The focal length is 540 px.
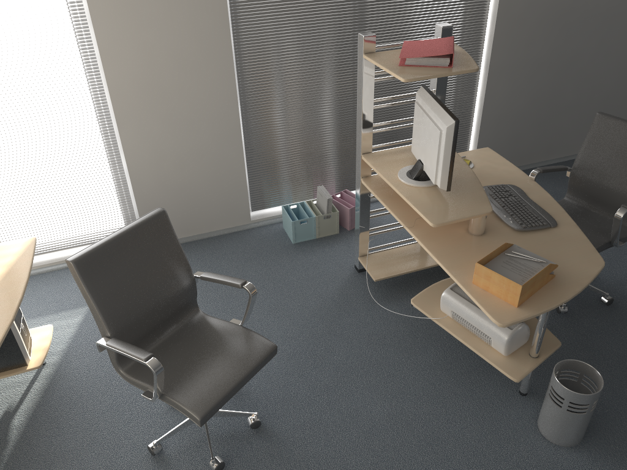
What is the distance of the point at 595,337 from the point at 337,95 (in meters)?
2.34

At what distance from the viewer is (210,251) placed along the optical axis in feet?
13.0

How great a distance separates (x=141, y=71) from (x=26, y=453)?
7.29 ft

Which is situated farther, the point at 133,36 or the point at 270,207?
the point at 270,207

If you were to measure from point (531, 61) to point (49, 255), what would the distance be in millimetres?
3972

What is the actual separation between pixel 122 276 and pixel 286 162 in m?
2.07

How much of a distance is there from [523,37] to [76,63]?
3.22 meters

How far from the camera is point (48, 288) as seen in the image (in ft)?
12.0

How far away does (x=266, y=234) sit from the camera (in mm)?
4144

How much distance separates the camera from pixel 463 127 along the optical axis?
4.54 m

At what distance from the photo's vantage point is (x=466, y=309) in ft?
9.05

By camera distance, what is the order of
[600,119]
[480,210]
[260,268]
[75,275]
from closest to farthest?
1. [75,275]
2. [480,210]
3. [600,119]
4. [260,268]

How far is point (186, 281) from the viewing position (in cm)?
253

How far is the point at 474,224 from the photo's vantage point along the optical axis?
8.92 ft

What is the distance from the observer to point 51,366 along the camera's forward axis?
3075 mm

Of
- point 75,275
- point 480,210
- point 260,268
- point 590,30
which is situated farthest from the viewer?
point 590,30

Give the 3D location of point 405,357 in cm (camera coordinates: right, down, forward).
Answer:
(51, 69, 305)

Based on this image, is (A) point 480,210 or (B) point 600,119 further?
(B) point 600,119

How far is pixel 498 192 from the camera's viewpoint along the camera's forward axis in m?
3.06

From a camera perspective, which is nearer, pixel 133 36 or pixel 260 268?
pixel 133 36

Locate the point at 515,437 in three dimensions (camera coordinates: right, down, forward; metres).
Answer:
(0.97, 0.97, 2.61)

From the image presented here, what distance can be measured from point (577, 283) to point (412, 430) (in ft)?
3.41

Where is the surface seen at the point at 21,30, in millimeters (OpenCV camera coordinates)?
(-1661, -1166, 3091)
